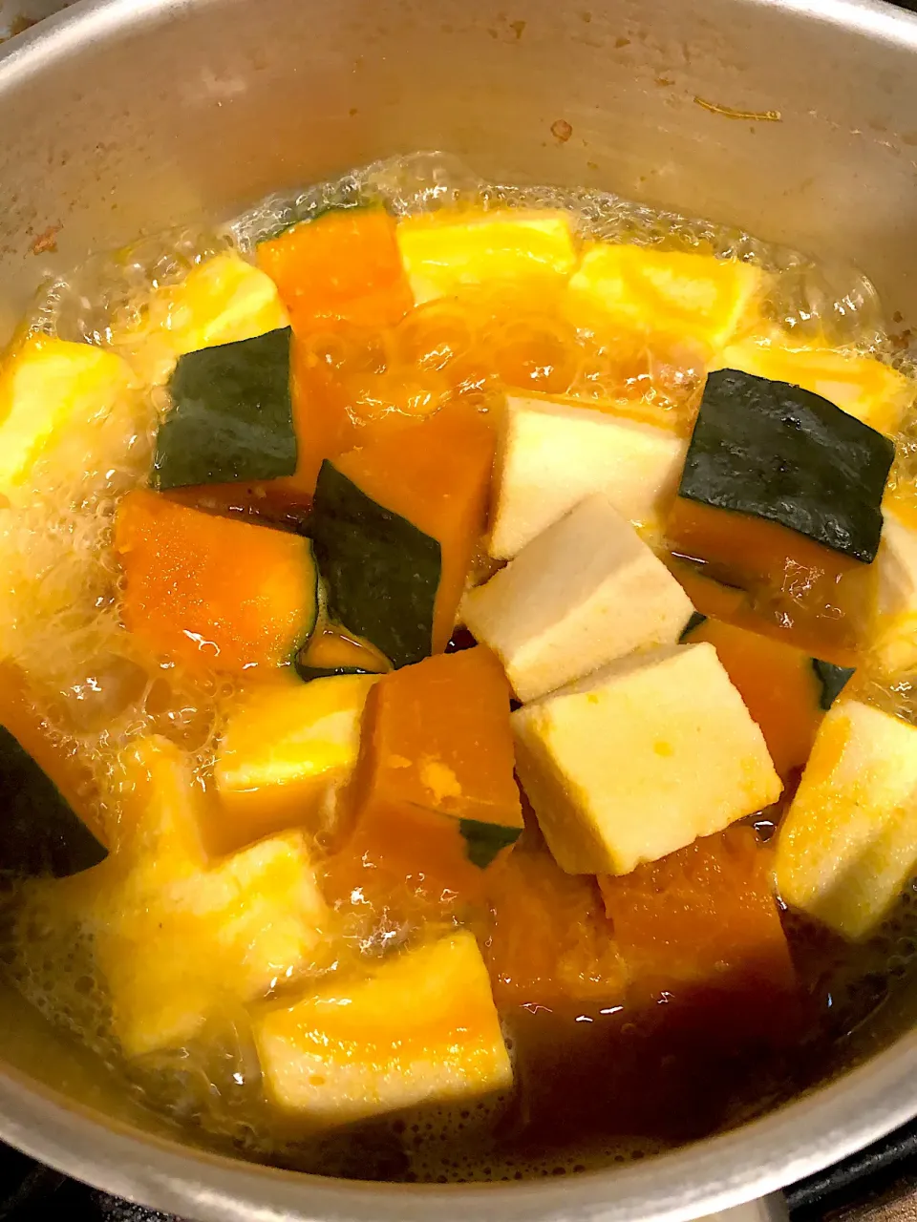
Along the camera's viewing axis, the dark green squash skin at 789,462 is 202 mm out.
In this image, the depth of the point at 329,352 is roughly 231 mm.
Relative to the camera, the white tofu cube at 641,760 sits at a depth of 184 mm.
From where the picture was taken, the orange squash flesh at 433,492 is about 205 mm away.
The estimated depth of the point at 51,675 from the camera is 210 mm.
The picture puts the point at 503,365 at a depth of 232 mm.
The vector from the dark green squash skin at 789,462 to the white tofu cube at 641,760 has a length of 49 mm.
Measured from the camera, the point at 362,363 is 231 mm away.
